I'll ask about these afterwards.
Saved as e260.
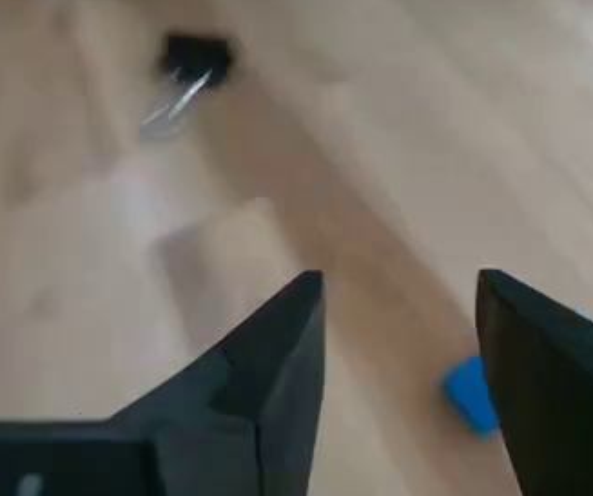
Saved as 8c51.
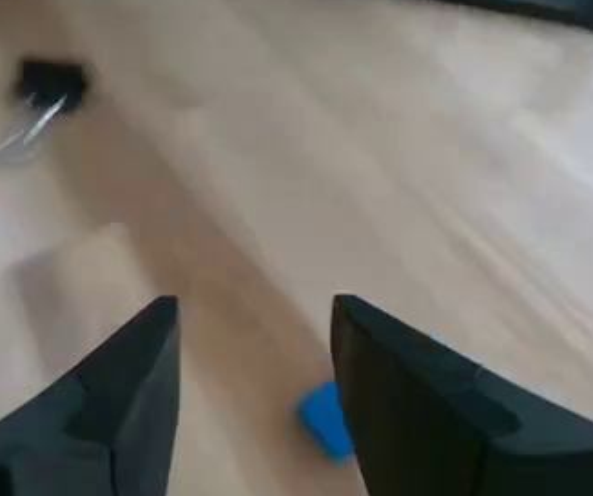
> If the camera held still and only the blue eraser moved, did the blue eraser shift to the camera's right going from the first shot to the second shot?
no
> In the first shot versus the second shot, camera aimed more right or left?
left
